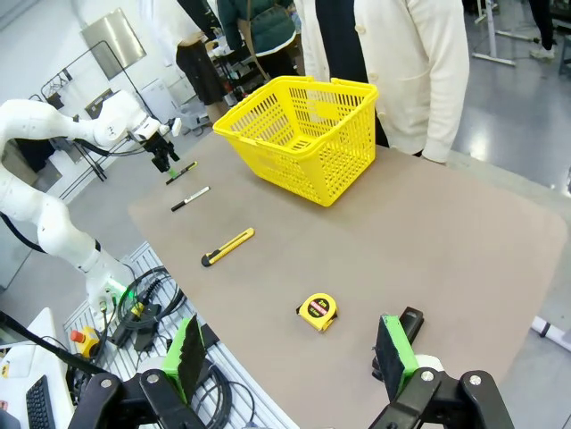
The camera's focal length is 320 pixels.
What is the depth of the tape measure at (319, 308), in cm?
54.6
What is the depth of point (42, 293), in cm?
267.6
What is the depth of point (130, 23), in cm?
342.8
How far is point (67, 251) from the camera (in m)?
0.773
